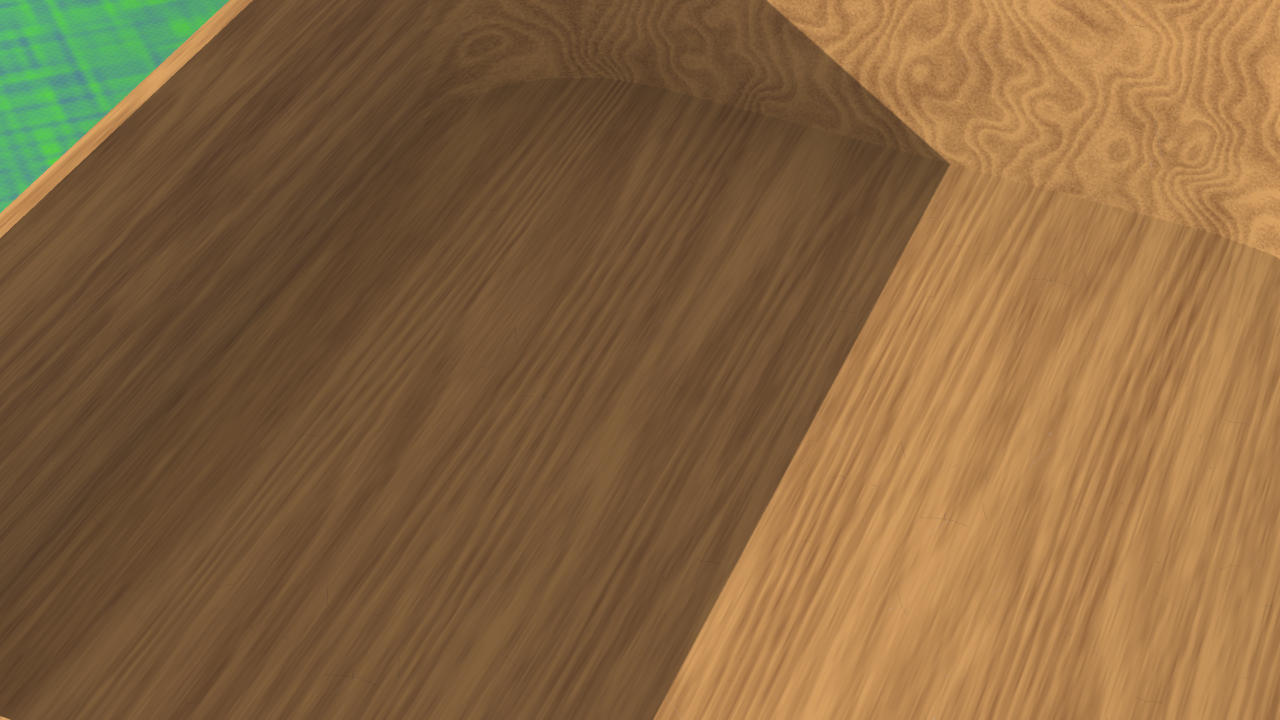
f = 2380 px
please estimate depth for the spot at pixel (52, 148)
[inches] Answer in JSON.
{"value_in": 17.4}
Can you estimate how far the spot at pixel (618, 600) is from the spot at pixel (855, 45) in inches? Answer in JSON.
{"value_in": 5.3}
depth check: the spot at pixel (197, 454) beyond the spot at pixel (966, 56)? Answer in JSON.
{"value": false}
What's the distance to the spot at pixel (180, 93) from the camera position in inches? Answer in JSON.
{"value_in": 13.9}
Please verify whether the lens is less than 38 inches from the spot at pixel (855, 45). Answer in JSON.
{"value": true}
Could you estimate how far the spot at pixel (338, 510) is from the camera in inches? Answer in JSON.
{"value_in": 14.4}
What's the length of the vector from the spot at pixel (197, 454) to the spot at pixel (966, 56) in inches? Answer in JSON.
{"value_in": 6.2}
Find the distance between the spot at pixel (52, 148) and the spot at pixel (180, 93). [inches] Answer in JSON.
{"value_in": 3.8}
